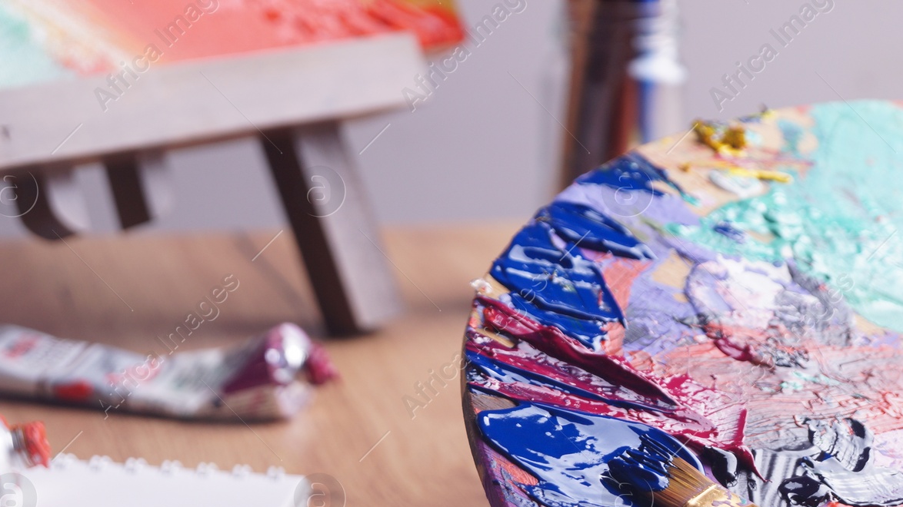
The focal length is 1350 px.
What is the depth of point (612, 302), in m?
0.268
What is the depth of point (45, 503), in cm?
31.3
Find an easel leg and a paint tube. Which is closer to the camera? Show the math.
Easel leg: pixel (332, 227), depth ≈ 40.9 cm
Paint tube: pixel (129, 372), depth ≈ 36.7 cm
Comparison: 36.7 < 40.9
Closer to the camera: paint tube
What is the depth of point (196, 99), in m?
0.369
